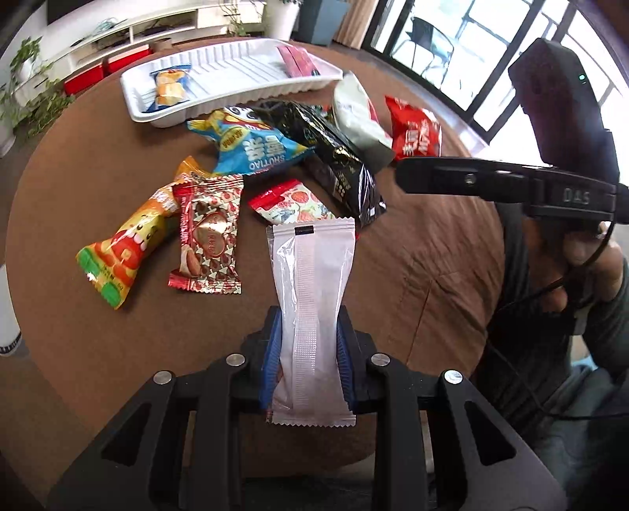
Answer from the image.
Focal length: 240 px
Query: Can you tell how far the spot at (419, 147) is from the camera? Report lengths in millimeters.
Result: Roughly 239 mm.
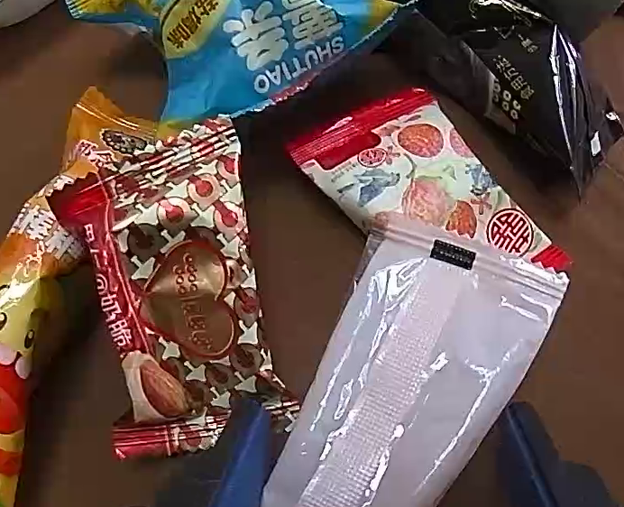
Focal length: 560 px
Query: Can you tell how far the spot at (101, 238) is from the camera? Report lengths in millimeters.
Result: Roughly 130 mm.
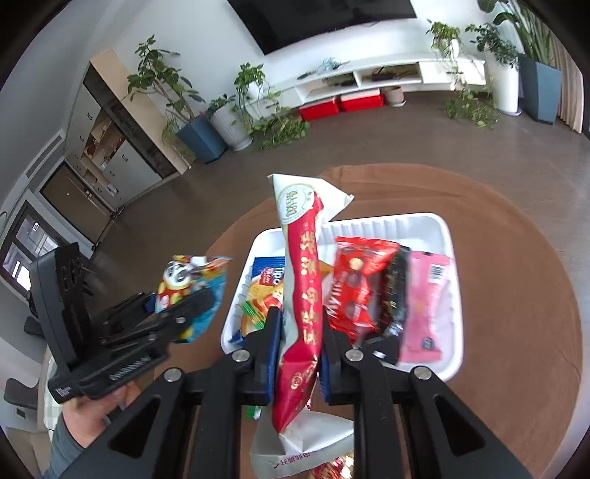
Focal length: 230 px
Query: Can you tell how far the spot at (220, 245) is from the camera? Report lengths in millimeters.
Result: Roughly 441 mm.
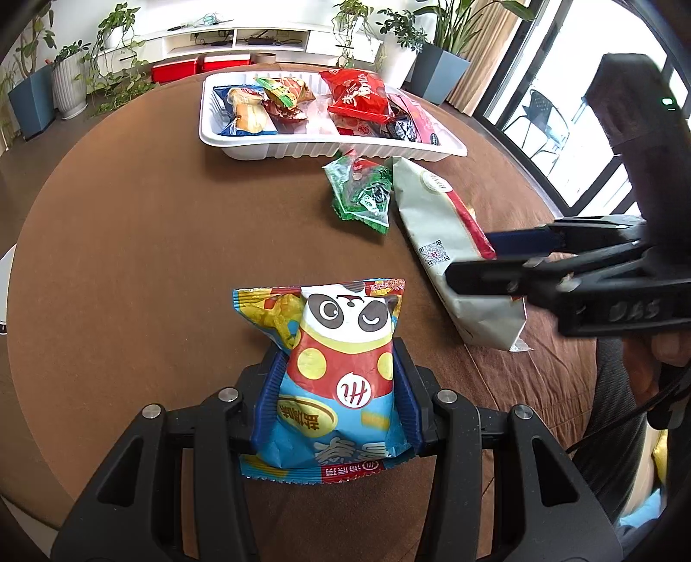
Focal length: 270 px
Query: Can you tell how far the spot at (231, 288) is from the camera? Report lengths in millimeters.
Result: Roughly 149 mm.
